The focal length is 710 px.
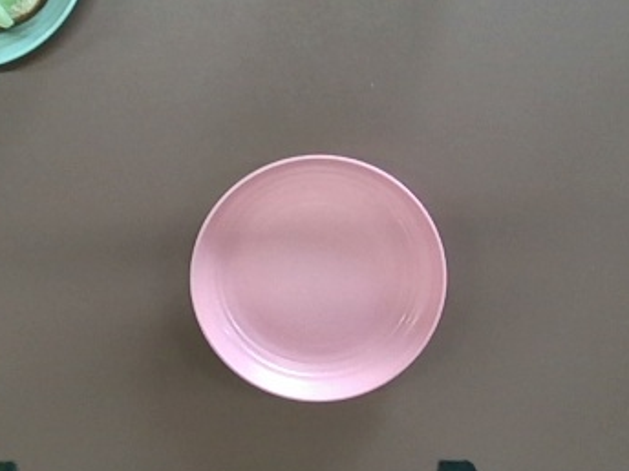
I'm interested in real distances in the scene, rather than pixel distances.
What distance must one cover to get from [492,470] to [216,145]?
0.36 meters

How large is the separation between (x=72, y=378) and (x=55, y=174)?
17.2cm

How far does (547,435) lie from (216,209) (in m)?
0.34

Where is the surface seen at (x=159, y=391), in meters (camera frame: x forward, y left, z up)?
(0.590, 0.129, -0.130)

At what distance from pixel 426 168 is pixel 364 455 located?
247 millimetres

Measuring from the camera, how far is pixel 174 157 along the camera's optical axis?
1.808 ft

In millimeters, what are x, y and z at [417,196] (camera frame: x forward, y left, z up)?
(564, -81, 31)

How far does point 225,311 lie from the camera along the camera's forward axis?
57.0cm

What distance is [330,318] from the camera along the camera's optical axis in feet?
1.90

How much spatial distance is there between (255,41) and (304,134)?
0.08 metres

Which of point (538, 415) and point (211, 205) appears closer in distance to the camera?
point (211, 205)

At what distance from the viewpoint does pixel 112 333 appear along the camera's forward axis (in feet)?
1.90

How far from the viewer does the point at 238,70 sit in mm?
539

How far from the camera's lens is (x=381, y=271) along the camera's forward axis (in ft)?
1.87

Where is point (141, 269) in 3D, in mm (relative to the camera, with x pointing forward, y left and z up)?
(568, 140, -27)

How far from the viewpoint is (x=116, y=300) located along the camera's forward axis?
573 millimetres

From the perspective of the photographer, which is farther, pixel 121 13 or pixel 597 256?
pixel 597 256

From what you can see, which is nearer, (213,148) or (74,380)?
(213,148)

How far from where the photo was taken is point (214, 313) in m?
0.56

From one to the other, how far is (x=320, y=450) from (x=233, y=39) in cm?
34.6

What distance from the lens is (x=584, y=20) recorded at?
1.771 feet
